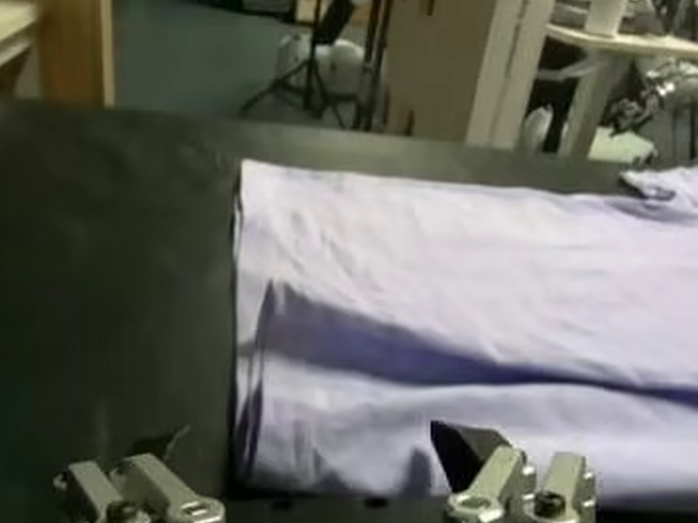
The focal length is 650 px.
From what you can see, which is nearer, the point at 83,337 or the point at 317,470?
the point at 317,470

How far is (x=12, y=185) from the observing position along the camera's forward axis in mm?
390

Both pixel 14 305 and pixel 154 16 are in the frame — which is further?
pixel 154 16

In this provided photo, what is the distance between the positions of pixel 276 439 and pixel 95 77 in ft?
3.024

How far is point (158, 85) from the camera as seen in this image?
3506 mm

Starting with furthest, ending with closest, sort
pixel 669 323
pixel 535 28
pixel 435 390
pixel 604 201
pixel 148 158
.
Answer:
pixel 535 28, pixel 604 201, pixel 148 158, pixel 669 323, pixel 435 390

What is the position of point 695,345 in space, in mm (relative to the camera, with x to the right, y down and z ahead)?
(177, 43, 346)

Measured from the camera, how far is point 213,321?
30.0 centimetres

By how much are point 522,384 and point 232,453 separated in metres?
0.134

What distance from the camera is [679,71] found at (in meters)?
2.153

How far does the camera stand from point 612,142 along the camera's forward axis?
2882mm

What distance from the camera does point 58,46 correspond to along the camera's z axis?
3.330ft

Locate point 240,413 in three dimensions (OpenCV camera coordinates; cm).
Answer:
(-4.2, 5.9, 24.5)

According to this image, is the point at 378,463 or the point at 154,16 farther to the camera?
the point at 154,16

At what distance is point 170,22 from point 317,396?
536.9cm

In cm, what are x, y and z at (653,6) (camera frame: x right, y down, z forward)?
(118.4, -99.2, 266.8)

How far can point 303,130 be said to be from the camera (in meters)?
0.565

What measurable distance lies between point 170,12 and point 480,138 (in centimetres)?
488.6

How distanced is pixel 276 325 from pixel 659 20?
9.588 ft

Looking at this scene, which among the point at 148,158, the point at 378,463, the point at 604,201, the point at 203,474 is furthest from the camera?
the point at 604,201

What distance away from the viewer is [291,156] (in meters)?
0.508

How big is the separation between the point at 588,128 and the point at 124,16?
4.525 metres

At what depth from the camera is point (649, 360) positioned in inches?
12.68
